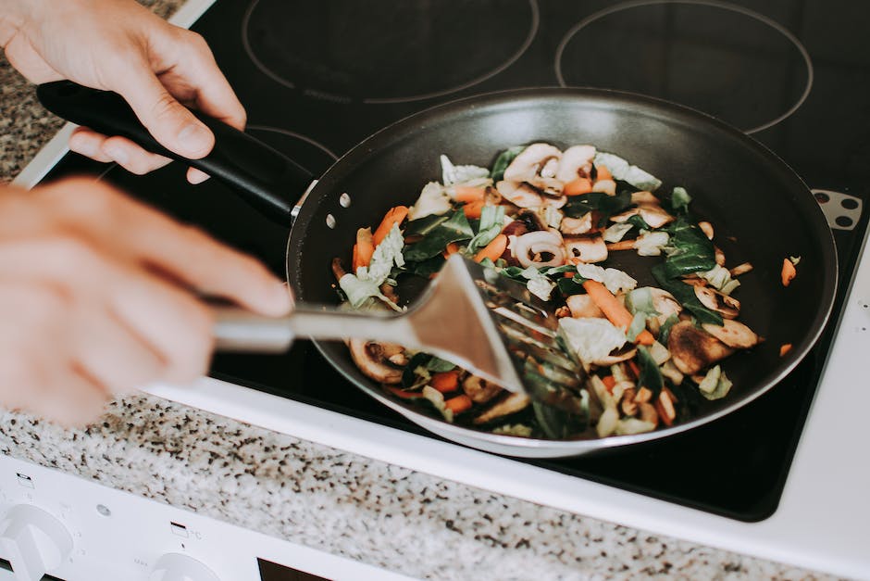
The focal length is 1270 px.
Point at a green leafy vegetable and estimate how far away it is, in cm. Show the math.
Pixel: (685, 296)
Endpoints: (652, 268), (720, 324)
Apparent size = sqrt((720 - 652)**2 + (324 - 268)**2) = 88 px
Actual size ~ 4.6 cm
Distance from the camera = focal length * actual size / apparent size = 1270 * 4.6 / 88 = 66.4 cm
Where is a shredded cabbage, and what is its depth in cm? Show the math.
Pixel: (375, 271)
Endpoints: (352, 306), (401, 231)
Apparent size = sqrt((401 - 352)**2 + (306 - 231)**2) = 90 px
Actual size ~ 4.8 cm
Distance from the camera = focal length * actual size / apparent size = 1270 * 4.8 / 90 = 67.7 cm
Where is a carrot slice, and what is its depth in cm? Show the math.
Pixel: (614, 309)
Endpoints: (585, 282), (652, 344)
Apparent size = sqrt((652 - 585)**2 + (344 - 282)**2) = 91 px
Actual size ~ 4.6 cm
Distance from the camera = focal length * actual size / apparent size = 1270 * 4.6 / 91 = 64.2 cm
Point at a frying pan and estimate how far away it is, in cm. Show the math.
Pixel: (554, 117)
Endpoints: (43, 100), (832, 261)
Apparent size = sqrt((832 - 43)**2 + (261 - 100)**2) = 805 px
Actual size ~ 43.5 cm
Distance from the camera = focal length * actual size / apparent size = 1270 * 43.5 / 805 = 68.6 cm
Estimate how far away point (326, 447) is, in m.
0.591
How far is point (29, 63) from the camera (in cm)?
75.5
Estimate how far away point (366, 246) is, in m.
0.694
